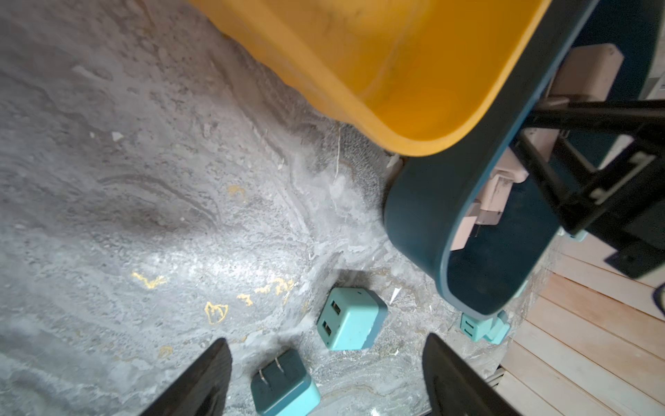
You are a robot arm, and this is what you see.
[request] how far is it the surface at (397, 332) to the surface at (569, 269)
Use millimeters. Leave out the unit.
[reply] 602
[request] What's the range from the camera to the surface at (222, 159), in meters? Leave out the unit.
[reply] 0.118
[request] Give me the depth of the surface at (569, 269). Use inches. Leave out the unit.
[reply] 22.5
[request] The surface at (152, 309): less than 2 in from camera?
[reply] no
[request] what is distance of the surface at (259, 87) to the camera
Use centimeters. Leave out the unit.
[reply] 11.5
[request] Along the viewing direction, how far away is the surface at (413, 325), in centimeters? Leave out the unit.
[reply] 27.7
